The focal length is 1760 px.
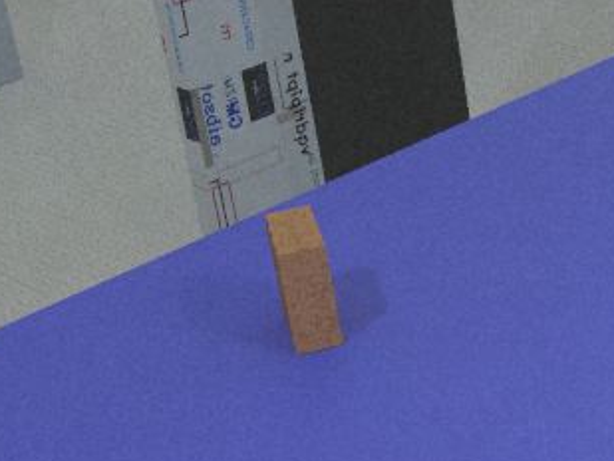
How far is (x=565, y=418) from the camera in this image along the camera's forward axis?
3.145 ft

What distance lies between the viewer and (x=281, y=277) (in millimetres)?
1067

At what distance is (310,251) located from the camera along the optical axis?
1062 millimetres

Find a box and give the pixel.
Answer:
[305,279]

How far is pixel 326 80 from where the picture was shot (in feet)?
7.69

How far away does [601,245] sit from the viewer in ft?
3.78

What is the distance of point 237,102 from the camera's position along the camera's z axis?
2.58 m

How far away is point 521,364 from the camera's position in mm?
1024
